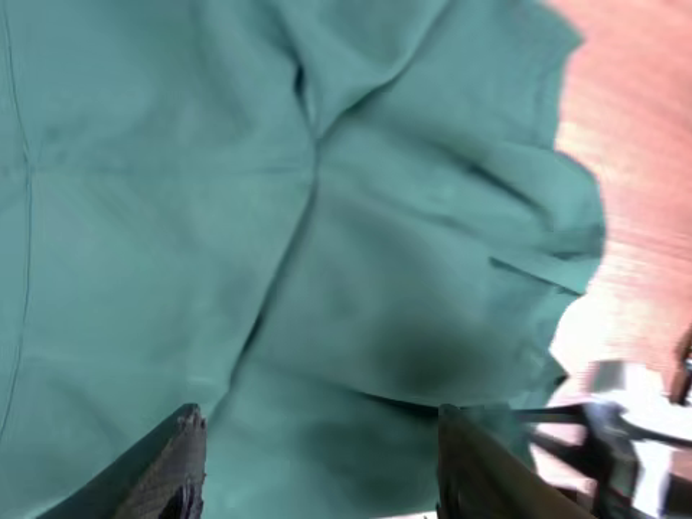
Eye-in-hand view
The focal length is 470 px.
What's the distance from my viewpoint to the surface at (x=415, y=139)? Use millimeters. about 348 millimeters
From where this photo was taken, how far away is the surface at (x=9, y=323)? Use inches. about 9.7 inches
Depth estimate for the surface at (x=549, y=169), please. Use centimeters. about 41.0 centimeters
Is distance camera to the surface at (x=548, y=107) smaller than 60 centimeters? yes
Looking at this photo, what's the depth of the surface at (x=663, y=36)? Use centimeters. about 45.8 centimeters
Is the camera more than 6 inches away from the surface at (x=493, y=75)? yes
